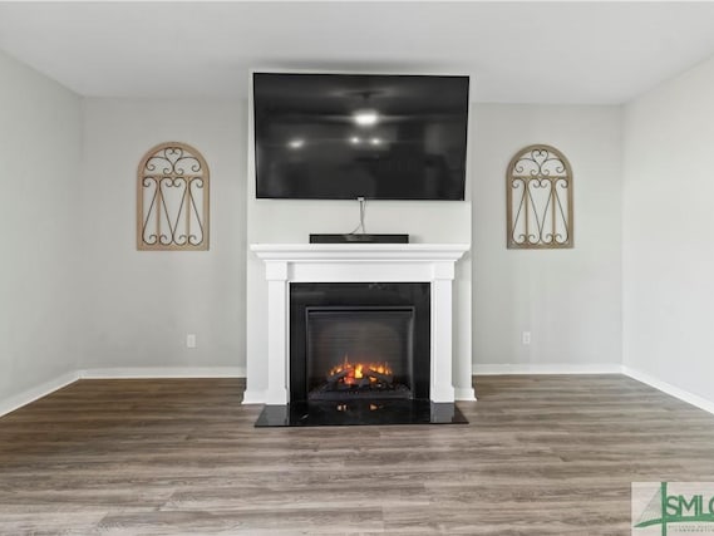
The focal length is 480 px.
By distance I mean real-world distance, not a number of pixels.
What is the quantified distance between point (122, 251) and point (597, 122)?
14.2 feet

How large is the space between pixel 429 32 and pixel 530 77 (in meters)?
1.13

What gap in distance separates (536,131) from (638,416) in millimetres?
2480

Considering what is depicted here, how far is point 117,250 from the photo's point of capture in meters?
4.17

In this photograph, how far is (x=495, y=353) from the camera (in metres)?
4.30

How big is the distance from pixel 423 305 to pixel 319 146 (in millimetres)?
1352

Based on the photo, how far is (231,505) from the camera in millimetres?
2022

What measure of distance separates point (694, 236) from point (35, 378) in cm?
490

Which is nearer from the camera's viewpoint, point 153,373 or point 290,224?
point 290,224

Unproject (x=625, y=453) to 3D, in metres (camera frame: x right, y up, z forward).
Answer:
(1.41, -0.97, 2.53)

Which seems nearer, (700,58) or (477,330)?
(700,58)

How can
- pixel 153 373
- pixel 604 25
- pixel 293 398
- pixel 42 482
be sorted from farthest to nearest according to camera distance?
pixel 153 373 > pixel 293 398 > pixel 604 25 > pixel 42 482

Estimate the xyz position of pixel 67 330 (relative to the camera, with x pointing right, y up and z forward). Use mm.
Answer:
(-2377, -515, 3970)

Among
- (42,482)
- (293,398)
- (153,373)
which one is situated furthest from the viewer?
(153,373)

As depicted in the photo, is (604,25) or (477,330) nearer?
(604,25)

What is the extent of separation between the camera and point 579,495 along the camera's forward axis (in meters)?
2.09

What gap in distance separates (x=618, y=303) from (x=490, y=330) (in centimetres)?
118

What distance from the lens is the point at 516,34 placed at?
2.96m

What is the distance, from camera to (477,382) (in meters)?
4.02

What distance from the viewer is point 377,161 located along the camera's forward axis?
3419mm

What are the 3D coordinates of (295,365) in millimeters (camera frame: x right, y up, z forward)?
(-435, -694, 3424)

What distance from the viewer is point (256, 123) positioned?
337 centimetres

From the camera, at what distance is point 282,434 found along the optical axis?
2.84 m
